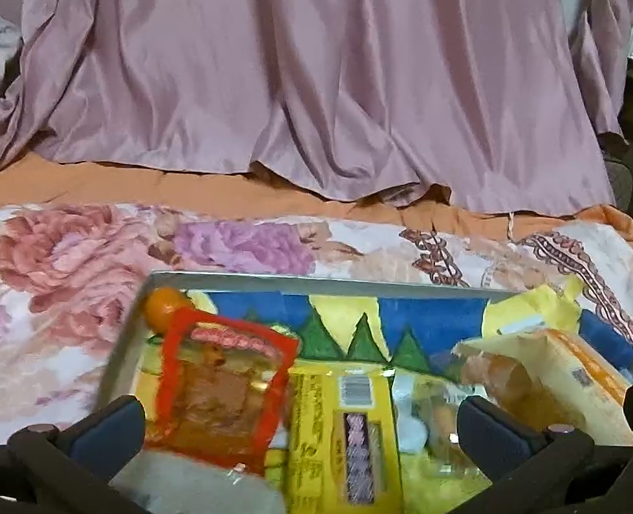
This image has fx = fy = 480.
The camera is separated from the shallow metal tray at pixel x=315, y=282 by 366mm.
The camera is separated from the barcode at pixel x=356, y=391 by 242mm.
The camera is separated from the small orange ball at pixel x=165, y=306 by 307mm.
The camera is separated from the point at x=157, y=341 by 306mm.
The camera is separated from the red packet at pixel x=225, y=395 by 228mm.
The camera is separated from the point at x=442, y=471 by 223mm.
